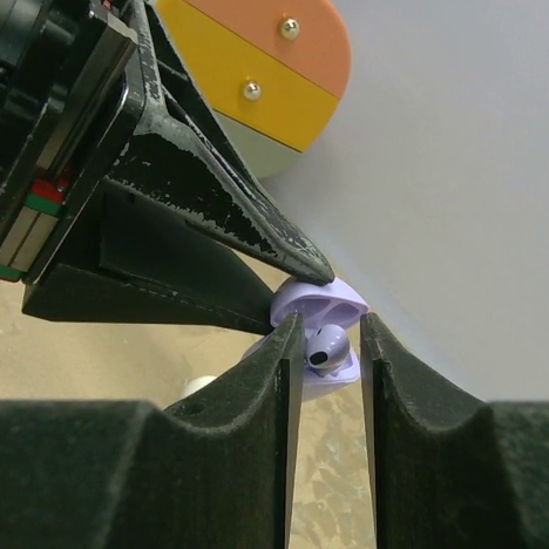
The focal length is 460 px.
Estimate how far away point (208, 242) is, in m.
0.159
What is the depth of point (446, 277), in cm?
60.5
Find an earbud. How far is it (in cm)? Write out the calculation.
Position in the image: (329, 346)
Edge pixels: (328, 325), (328, 372)
Size in the image = 372 - 325 = 47 px
Real size ≈ 1.6 cm
Distance = focal length * real size / size in the image = 460 * 1.6 / 47 = 15.7 cm
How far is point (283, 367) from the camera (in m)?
0.102
